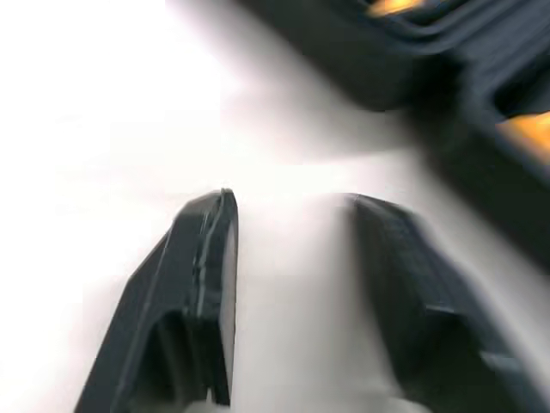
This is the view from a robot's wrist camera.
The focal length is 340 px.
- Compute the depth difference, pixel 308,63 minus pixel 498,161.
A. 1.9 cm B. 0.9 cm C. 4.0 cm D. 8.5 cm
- C.
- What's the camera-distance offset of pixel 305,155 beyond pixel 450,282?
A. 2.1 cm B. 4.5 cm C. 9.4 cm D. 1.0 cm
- B.
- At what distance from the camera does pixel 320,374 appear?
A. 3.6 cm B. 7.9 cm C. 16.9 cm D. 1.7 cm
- B.
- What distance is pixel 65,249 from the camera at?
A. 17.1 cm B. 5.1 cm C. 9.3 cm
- C.
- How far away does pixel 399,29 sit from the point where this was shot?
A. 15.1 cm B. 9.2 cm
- B.
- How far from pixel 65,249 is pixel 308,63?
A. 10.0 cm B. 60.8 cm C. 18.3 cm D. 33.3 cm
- A.
